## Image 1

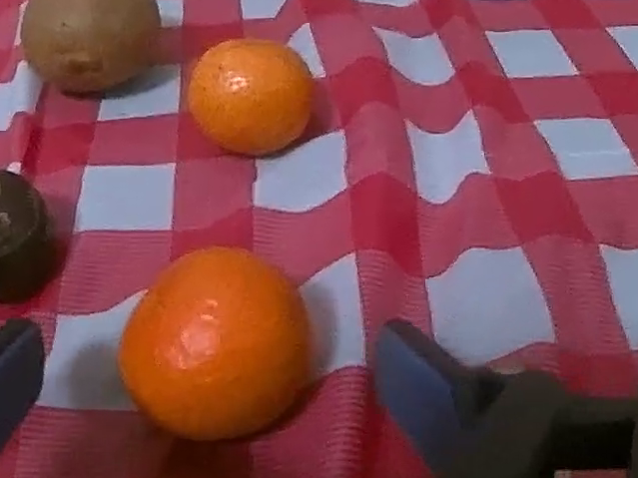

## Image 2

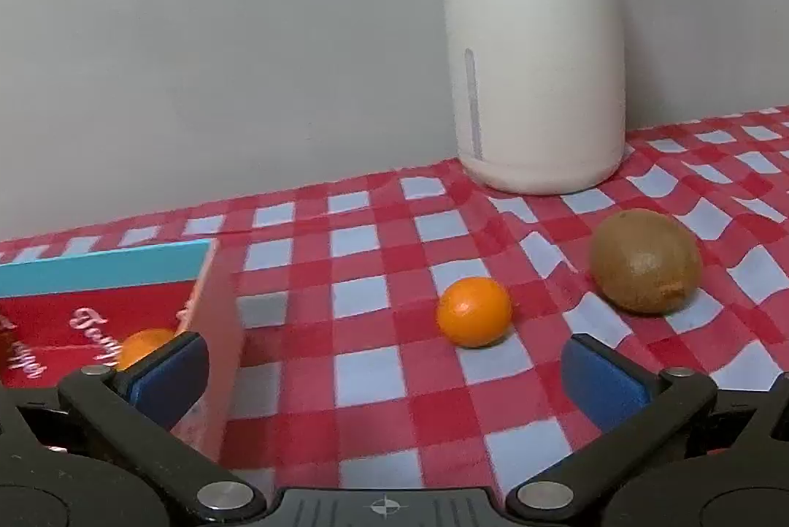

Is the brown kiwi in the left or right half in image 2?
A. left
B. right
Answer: B.
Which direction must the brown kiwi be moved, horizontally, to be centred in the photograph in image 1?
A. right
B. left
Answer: A.
